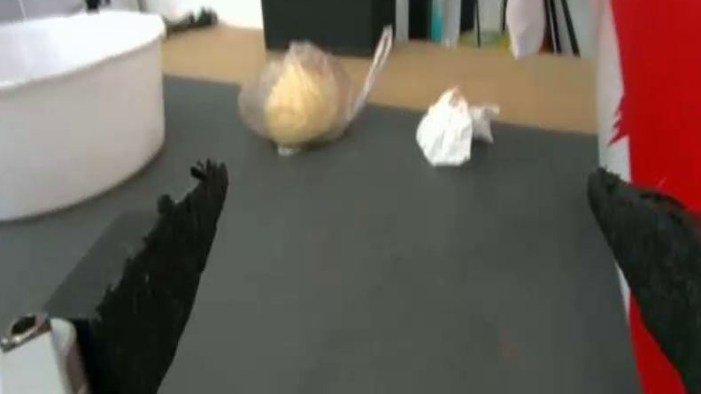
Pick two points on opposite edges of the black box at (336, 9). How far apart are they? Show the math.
True size ≈ 22.7 cm
Endpoints: (262, 8), (395, 11)
Size in the image = √((395 − 262)² + (11 − 8)²) = 133 px
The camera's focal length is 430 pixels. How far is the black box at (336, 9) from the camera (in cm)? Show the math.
Distance = focal length × true size ÷ size in the image = 430 × 22.7 ÷ 133 = 73.4 cm
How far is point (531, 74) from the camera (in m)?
0.613
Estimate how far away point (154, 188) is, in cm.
38.6
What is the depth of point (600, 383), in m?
0.229
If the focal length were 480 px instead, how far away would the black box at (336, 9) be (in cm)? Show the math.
Distance = focal length × true size ÷ size in the image = 480 × 22.7 ÷ 133 = 81.9 cm
